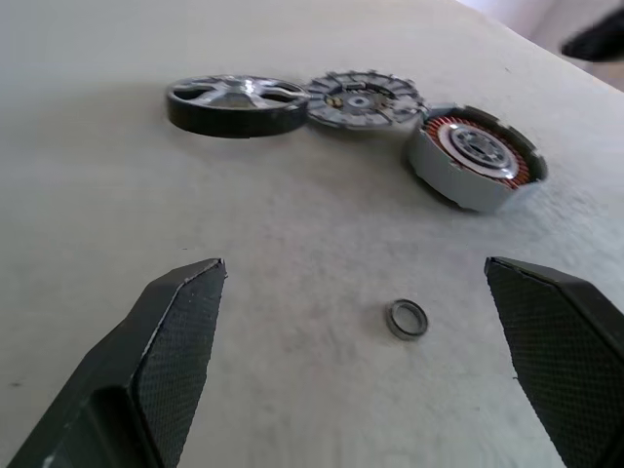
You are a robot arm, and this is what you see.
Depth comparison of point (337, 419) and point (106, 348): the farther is point (337, 419).
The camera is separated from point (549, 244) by 25 cm.
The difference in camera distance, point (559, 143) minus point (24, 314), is 21 cm.
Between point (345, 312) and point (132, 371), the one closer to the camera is point (132, 371).
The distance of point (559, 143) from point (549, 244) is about 16 cm.
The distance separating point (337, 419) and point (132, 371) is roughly 11 cm.
